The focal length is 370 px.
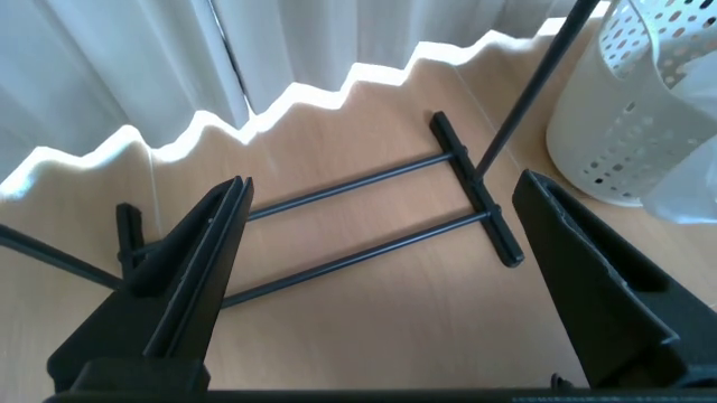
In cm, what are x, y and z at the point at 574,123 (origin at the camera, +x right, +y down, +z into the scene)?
(45.8, -16.2, 75.7)

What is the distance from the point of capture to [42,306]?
72.7 centimetres

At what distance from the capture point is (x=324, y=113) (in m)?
0.94

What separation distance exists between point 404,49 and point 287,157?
390 mm

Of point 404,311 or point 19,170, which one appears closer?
point 404,311

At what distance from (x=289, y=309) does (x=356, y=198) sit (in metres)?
0.28

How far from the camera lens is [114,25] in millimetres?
622

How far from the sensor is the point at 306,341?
2.300ft

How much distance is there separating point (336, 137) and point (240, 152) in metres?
0.24

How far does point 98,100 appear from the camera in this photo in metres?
0.75

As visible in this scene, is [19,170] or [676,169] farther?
[19,170]

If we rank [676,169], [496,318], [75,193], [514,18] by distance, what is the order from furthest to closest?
[514,18] → [75,193] → [496,318] → [676,169]

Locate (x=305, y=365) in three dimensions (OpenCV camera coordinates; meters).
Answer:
(-0.092, 0.308, 0.682)

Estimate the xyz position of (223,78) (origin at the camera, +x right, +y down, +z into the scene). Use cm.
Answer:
(-27.3, -25.5, 75.9)

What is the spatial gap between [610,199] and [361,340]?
0.62 meters

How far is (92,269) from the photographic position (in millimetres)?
592

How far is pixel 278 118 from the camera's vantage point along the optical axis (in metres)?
0.93

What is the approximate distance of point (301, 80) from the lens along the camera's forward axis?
90.9cm

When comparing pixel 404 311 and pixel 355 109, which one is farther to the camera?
pixel 355 109

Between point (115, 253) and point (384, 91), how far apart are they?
742 millimetres

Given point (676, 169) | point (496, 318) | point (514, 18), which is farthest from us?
point (514, 18)

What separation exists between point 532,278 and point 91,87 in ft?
3.19

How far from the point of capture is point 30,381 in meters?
0.67
